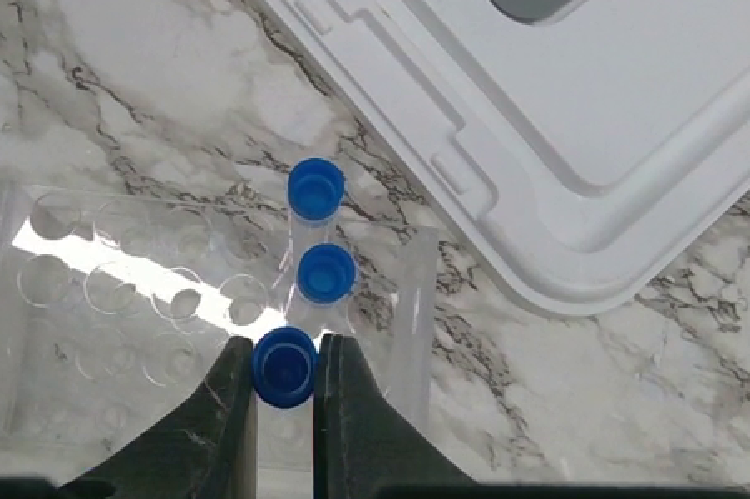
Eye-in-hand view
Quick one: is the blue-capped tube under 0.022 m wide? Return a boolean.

True

